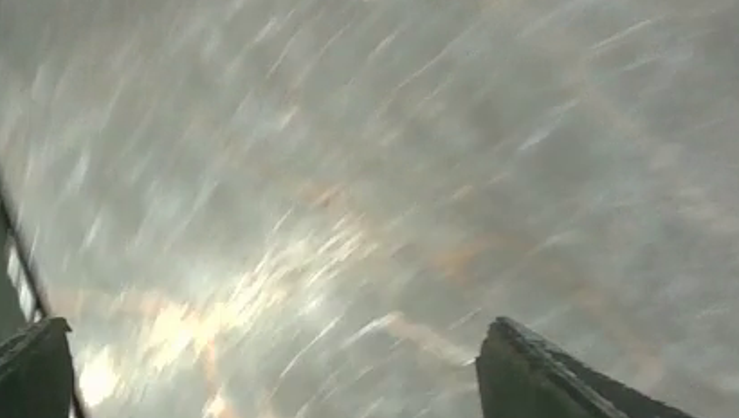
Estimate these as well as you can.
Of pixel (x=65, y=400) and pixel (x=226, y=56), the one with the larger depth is pixel (x=226, y=56).
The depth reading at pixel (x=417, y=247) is 26.3cm.
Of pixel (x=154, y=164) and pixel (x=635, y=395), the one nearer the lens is pixel (x=635, y=395).
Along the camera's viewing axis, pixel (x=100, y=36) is 29.6cm out.
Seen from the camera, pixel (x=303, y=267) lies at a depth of 26.4cm.
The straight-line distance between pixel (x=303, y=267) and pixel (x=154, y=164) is 6.9cm.
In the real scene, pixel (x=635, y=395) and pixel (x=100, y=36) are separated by 25.2cm, point to point.
